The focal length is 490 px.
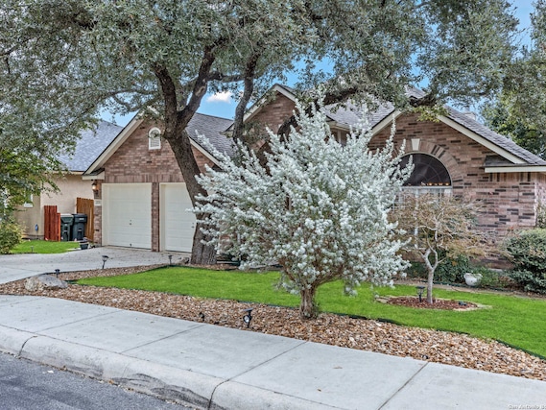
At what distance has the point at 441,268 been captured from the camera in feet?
35.3

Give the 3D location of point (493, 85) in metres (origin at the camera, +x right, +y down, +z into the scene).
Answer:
(4.23, -2.28, 9.28)

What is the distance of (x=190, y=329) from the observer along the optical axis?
612cm

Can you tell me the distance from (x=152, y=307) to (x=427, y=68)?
7.14 meters

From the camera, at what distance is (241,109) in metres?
12.0

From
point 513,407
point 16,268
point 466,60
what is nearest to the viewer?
point 513,407

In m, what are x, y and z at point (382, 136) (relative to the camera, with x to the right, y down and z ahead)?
(3.03, -1.89, 13.46)

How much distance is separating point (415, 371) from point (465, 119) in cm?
1059

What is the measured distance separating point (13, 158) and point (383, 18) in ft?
37.5

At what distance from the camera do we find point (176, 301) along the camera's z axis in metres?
8.00

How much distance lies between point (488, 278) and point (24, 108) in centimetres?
1077

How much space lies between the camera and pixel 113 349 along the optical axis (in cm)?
529

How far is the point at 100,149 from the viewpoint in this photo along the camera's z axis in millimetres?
23442

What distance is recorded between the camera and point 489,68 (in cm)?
879

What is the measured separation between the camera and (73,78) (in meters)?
11.3

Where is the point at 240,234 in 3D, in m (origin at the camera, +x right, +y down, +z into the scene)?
(-0.39, 0.35, 5.79)

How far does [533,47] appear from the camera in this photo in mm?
10054

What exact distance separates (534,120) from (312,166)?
7369mm

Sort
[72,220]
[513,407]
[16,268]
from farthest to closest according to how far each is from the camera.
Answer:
[72,220]
[16,268]
[513,407]

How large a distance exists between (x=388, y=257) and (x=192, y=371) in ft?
7.97

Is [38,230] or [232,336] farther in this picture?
[38,230]

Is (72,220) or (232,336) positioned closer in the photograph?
(232,336)
